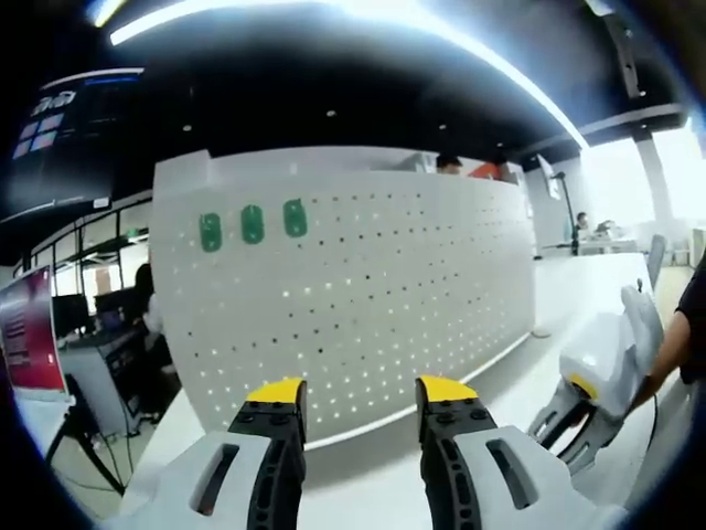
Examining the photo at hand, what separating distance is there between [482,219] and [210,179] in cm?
288.0

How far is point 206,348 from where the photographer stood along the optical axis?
22.3 centimetres

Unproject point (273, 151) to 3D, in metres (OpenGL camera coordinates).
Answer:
(-1.057, 1.469, -2.516)

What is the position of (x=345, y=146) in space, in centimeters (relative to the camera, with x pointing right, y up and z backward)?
(-16.4, 165.2, -282.5)

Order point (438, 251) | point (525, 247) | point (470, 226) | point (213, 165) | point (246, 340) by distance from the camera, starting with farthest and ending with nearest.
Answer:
1. point (213, 165)
2. point (525, 247)
3. point (470, 226)
4. point (438, 251)
5. point (246, 340)

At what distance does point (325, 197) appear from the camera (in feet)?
0.91

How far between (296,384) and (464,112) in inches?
134.51

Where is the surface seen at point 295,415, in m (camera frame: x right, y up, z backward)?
(-0.023, -0.053, -0.071)

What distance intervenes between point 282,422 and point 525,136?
4793 mm

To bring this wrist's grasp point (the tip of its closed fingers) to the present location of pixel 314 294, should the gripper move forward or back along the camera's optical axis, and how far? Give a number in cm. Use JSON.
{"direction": "forward", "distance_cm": 14.8}

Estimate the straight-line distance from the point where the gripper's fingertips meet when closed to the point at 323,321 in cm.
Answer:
15.7

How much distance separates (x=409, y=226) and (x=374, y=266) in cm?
7.9

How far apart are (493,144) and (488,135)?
0.38 metres

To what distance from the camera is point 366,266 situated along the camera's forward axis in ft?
0.97

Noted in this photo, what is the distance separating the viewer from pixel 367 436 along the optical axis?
0.28 metres

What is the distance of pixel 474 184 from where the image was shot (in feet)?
1.24

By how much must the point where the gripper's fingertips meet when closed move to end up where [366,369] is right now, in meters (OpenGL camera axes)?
(0.014, -0.083, -0.172)

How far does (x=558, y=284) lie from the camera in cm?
74.3

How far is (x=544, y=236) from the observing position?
377.1 cm

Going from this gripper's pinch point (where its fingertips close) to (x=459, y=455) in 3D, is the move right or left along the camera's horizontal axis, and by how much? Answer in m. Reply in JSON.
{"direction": "right", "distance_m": 0.031}

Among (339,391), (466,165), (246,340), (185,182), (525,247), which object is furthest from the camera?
(466,165)

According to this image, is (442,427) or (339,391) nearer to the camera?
(442,427)

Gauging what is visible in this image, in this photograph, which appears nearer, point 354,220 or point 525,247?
point 354,220

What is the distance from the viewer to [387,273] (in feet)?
1.01

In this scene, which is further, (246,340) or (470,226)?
(470,226)

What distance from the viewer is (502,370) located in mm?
359

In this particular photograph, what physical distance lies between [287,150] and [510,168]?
4333mm
